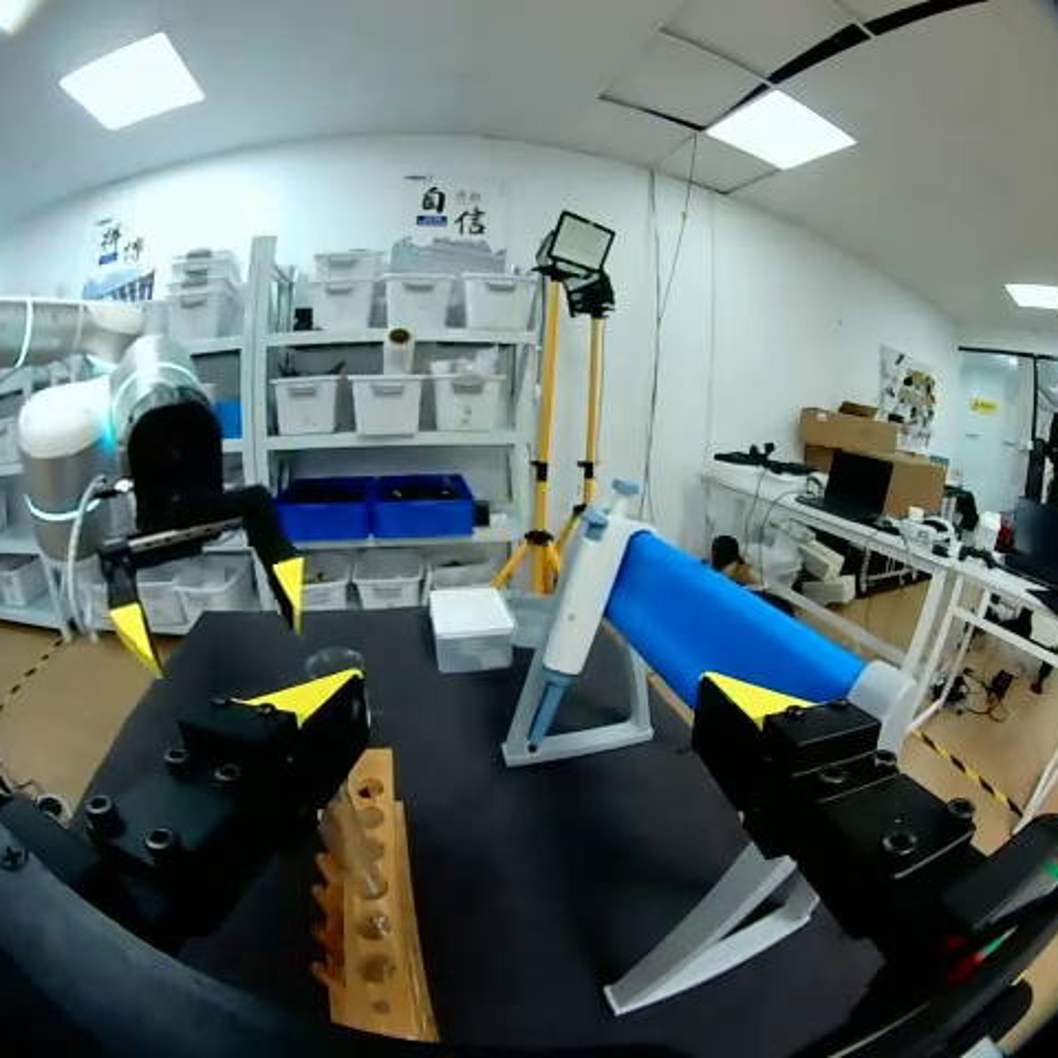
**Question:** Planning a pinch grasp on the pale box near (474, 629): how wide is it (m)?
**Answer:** 0.109 m

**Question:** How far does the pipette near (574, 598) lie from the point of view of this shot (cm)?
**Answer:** 31.6 cm

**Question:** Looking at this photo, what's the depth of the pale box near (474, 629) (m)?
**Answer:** 0.586 m

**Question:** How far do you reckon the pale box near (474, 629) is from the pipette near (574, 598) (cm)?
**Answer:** 30.2 cm

